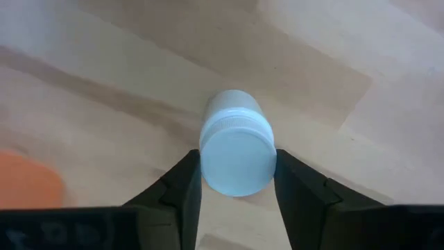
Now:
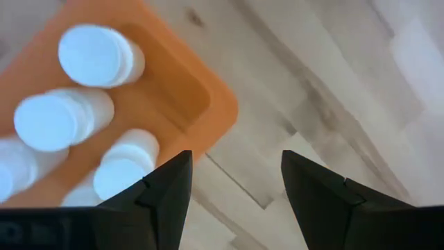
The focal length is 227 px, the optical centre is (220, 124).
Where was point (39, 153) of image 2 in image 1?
out of view
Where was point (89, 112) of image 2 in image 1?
out of view
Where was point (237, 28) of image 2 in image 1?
[37, 91]
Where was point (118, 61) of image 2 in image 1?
out of view
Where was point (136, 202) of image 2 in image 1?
on the gripper
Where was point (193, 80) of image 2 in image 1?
[30, 165]
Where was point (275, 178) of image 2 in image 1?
hidden
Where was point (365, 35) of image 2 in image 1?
[211, 17]
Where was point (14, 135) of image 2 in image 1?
out of view
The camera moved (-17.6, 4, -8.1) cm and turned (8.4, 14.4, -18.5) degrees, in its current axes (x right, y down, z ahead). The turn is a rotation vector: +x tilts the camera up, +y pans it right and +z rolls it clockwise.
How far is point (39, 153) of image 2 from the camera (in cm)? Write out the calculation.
Same point in image 1: out of view, so can't triangulate
Depth by eye ≈ 16.6 cm
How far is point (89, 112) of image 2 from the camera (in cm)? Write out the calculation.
Same point in image 1: out of view, so can't triangulate
Depth by eye ≈ 15.5 cm
